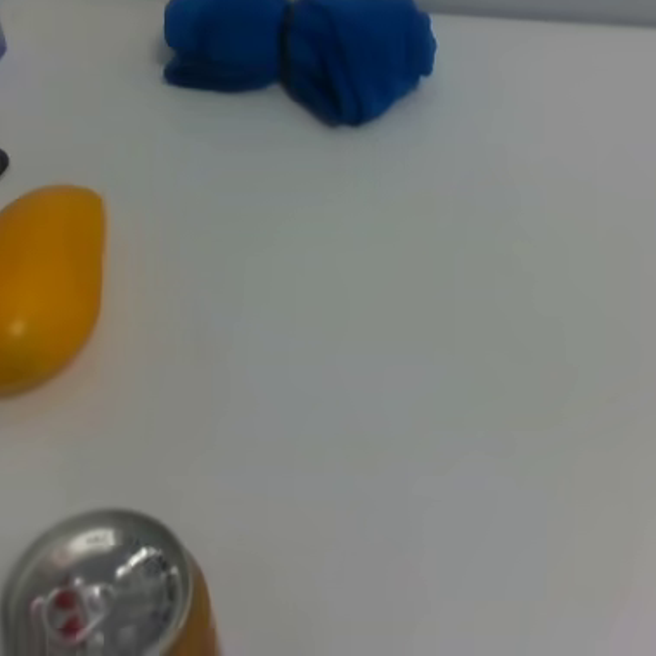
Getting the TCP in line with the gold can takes 6 centimetres to the left and 15 centimetres down.
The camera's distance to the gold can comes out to 33 centimetres.
